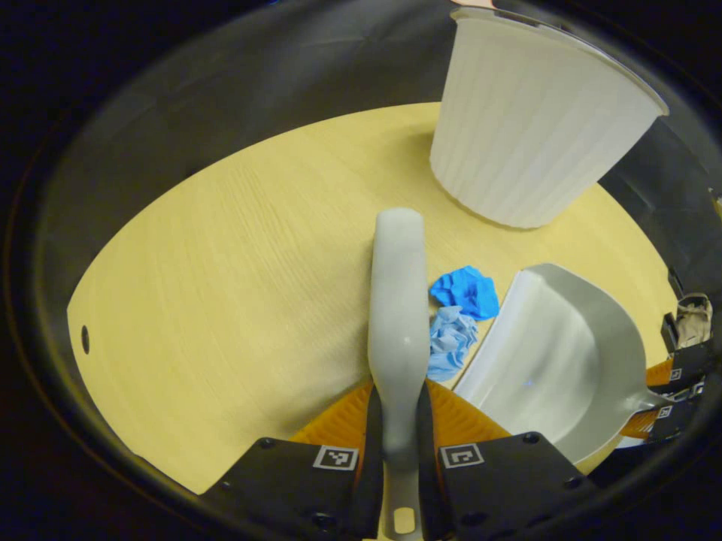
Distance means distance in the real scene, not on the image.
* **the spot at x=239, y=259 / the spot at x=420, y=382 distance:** 21 cm
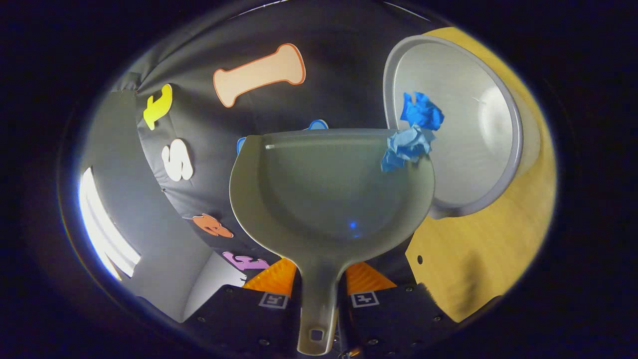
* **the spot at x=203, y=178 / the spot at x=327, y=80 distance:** 66 cm
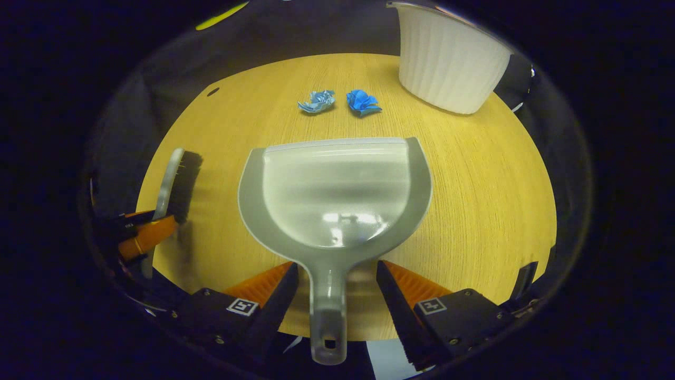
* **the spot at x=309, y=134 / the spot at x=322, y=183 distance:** 9 cm
